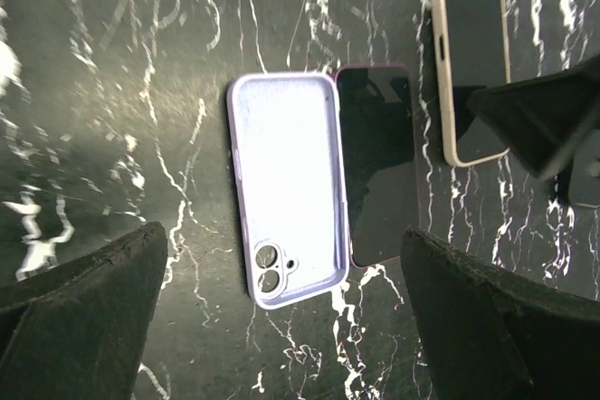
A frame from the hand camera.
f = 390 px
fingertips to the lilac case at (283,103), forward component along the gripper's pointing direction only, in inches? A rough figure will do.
5 inches ahead.

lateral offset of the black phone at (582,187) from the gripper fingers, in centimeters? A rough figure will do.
That's 31 centimeters right.

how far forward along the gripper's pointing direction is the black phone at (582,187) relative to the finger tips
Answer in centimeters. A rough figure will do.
Around 18 centimeters forward.

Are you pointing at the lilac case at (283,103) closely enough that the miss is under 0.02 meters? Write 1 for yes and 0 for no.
0

